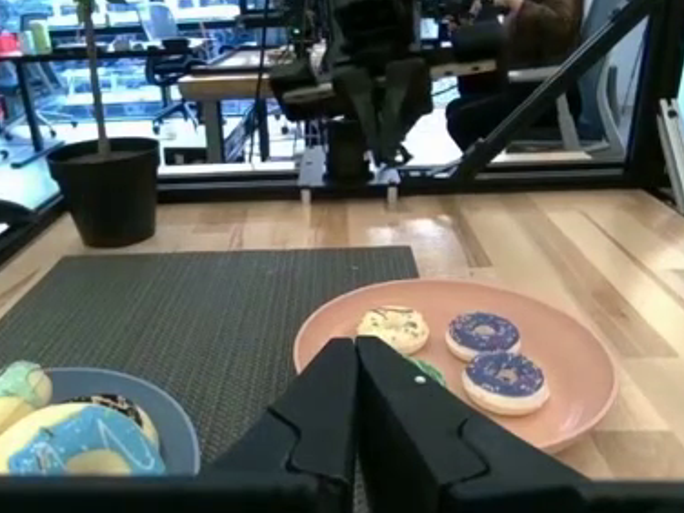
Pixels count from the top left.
From the viewpoint of this photo, the point at [113, 226] is 57cm away.
In this image, the depth of the point at [541, 268] is roughly 52cm.
The z-distance from the camera to the point at [573, 404] is 33cm.
Taking depth into account, the point at [113, 226] and the point at [62, 217] are 14cm apart.
Looking through the camera, the point at [543, 364] is about 37cm away.
